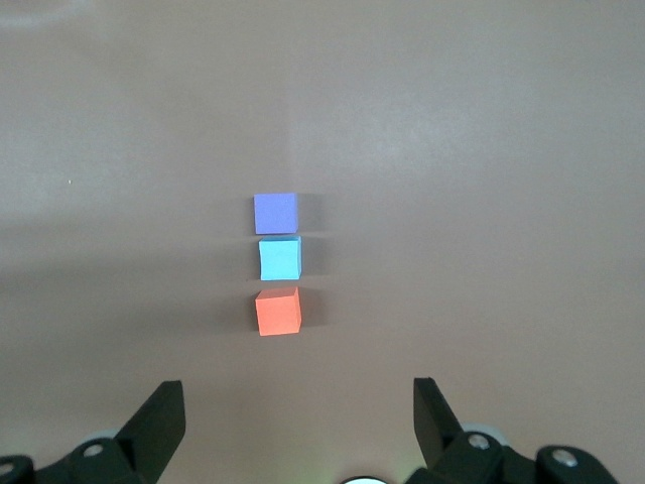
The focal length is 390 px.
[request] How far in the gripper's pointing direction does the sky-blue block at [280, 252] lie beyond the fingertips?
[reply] Something like 437 millimetres.
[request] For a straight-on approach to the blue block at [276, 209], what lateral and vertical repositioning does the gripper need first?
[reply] I'd say 58 millimetres to the left and 62 millimetres up.
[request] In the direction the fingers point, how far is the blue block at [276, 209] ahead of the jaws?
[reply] Something like 433 millimetres.
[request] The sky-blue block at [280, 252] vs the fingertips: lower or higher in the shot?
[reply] In the shot, the sky-blue block at [280, 252] appears higher than the fingertips.
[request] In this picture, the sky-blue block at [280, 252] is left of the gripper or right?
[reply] left
